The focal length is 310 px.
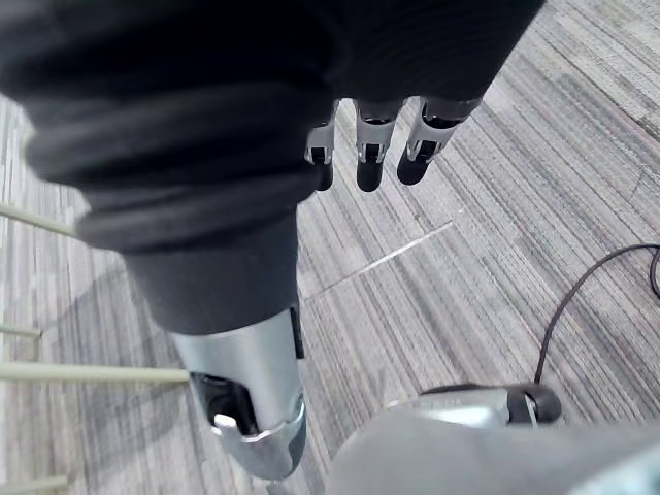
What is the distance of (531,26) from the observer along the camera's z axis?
2.052 feet

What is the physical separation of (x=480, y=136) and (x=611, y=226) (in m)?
0.266

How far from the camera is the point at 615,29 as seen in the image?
55.5 centimetres

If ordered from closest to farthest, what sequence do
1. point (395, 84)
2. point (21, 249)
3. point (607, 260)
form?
point (395, 84), point (607, 260), point (21, 249)

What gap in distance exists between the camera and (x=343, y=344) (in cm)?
57.3

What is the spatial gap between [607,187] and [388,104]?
22.22 inches

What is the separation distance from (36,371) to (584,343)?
780mm

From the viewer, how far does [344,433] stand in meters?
0.525

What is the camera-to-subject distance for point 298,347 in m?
0.074

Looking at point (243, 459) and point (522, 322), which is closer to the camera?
point (243, 459)

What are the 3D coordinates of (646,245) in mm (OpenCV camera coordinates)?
(472, -20, 445)

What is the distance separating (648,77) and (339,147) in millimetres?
560

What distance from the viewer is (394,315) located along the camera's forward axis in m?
0.556

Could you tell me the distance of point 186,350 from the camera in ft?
0.212

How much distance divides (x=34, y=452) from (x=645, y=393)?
1.228 meters

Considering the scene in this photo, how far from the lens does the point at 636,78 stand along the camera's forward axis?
51.8cm

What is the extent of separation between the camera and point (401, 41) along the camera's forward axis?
0.203 ft

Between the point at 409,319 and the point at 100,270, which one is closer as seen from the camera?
the point at 409,319

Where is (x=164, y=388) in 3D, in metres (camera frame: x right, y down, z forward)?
(-0.349, 0.285, 0.685)

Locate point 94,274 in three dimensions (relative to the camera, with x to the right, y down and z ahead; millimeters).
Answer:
(-641, 43, 870)

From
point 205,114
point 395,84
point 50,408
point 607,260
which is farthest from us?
point 50,408

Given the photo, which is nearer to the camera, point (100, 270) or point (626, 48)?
point (626, 48)

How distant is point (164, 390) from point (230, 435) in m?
0.734
